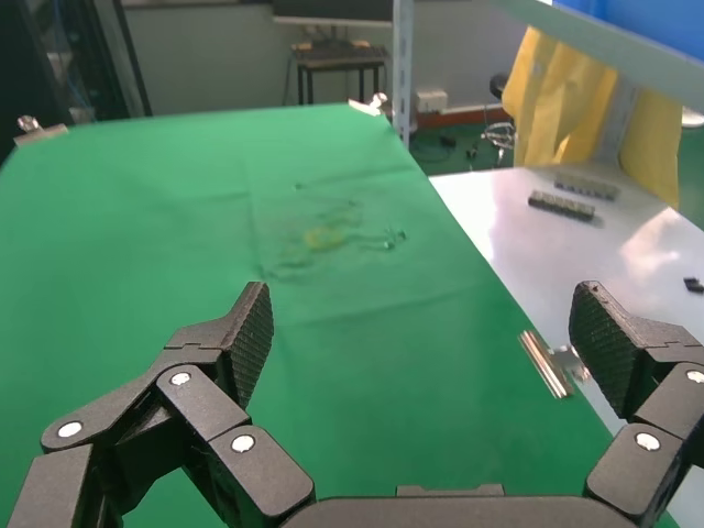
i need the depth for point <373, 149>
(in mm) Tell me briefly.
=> The depth at point <373, 149> is 776 mm.
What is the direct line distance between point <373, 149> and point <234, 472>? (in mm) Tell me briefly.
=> The Euclidean distance from point <373, 149> to point <234, 472> measures 733 mm.
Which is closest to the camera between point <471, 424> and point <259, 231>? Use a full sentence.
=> Between point <471, 424> and point <259, 231>, the one that comes first in depth is point <471, 424>.
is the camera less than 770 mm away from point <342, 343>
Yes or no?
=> Yes
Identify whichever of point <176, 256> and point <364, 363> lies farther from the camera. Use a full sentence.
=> Checking point <176, 256> against point <364, 363>, the farther from the camera turns out to be point <176, 256>.
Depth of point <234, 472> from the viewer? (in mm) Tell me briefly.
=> The camera sees point <234, 472> at a depth of 78 mm.
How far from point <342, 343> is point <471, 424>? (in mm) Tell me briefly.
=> Between point <471, 424> and point <342, 343>, the distance is 144 mm.
